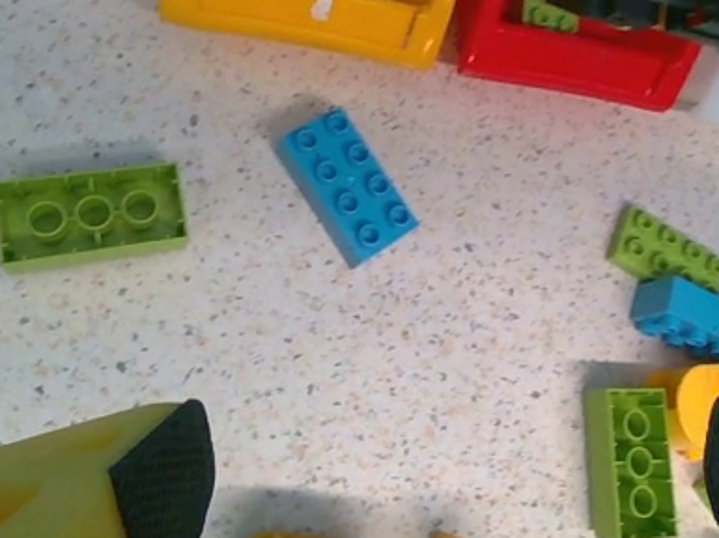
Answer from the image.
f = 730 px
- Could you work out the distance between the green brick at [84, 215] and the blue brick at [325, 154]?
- 3.8 inches or so.
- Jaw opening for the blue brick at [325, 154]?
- I'd estimate 1.3 inches.
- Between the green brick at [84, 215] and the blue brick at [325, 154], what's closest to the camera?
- Should be the green brick.
